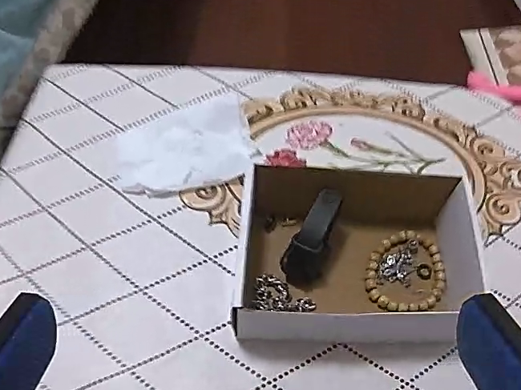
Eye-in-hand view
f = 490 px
Which side of the photo is the cardboard box @ (381, 204) not on, left or right? -> Left
Would the cardboard box @ (381, 204) be cut away before the middle if you cropped the photo bit by bit from its left side? -> No
